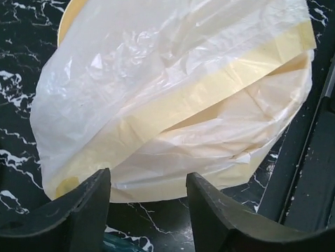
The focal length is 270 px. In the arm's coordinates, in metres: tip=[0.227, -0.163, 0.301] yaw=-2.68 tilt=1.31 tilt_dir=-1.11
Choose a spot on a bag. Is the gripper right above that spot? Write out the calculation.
Bag: at (172, 65)
Spot straight below the gripper: (147, 239)
Offset right in the image ~ 0.017 m
Offset up in the image ~ 0.102 m
Image right, in the arm's axes = (cos(yaw), sin(yaw)) = (cos(-2.68), sin(-2.68)) = (-0.895, -0.445)
Image up, in the arm's axes = (-sin(yaw), cos(yaw)) = (0.445, -0.895)
Move = offset right * image right + offset up * image up = 0.017 * (-0.895, -0.445) + 0.102 * (0.445, -0.895) = (0.030, -0.099) m
Goal = tip + move = (0.227, -0.163) + (0.030, -0.099) = (0.257, -0.262) m
Length of the move = sqrt(0.030**2 + (-0.099)**2) = 0.103 m
Lined up (within 0.02 m)? 0.103 >= 0.02, so no
